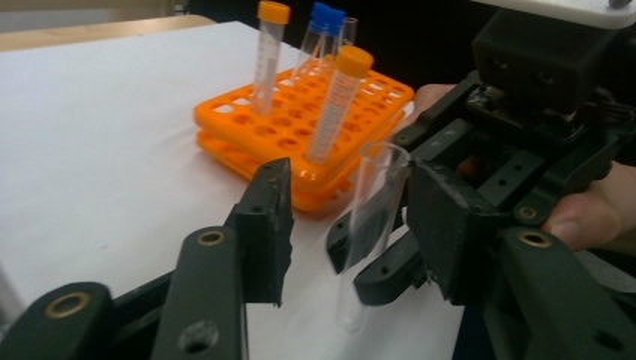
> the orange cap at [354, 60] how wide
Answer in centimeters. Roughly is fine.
2
